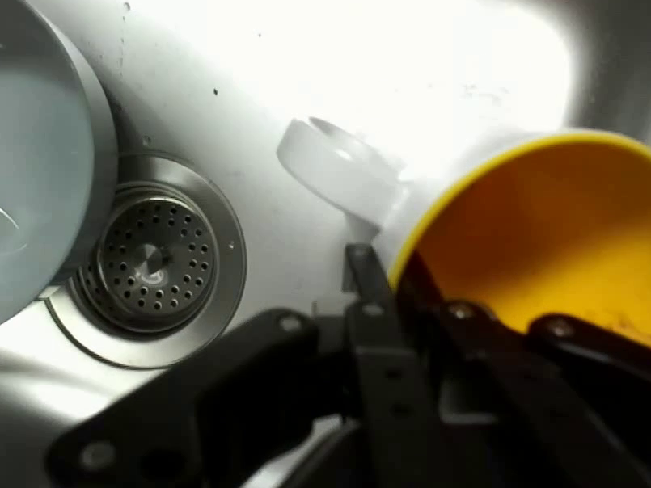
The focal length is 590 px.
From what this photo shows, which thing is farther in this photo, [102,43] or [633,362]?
[102,43]

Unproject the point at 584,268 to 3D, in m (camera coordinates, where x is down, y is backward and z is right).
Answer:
(0.008, -0.198, 0.081)

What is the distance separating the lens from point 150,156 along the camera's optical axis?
313 mm

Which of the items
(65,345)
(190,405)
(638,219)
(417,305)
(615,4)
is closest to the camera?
(190,405)

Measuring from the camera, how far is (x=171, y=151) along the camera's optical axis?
312mm

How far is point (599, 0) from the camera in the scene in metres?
0.283

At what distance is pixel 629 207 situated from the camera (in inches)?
7.18

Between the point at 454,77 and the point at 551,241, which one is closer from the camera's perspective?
the point at 551,241

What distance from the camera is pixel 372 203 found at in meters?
0.166

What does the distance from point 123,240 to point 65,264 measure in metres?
0.062

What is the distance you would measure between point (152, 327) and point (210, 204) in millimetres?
76

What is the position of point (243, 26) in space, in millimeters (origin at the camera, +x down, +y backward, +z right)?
(-113, -303, -43)

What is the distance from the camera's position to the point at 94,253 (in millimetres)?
322

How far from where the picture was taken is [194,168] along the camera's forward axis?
311 mm

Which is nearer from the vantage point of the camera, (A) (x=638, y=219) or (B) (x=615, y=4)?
(A) (x=638, y=219)

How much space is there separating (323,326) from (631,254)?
108 mm

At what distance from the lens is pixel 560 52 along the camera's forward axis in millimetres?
289

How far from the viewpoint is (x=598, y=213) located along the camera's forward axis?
19.0cm

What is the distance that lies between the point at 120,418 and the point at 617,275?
6.22 inches

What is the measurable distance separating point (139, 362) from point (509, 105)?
0.233m

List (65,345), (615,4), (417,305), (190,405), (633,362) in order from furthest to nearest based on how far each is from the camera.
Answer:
(65,345), (615,4), (417,305), (633,362), (190,405)

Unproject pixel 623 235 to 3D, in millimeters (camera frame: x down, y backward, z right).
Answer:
(-3, -188, 88)

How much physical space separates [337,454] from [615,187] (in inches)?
5.17
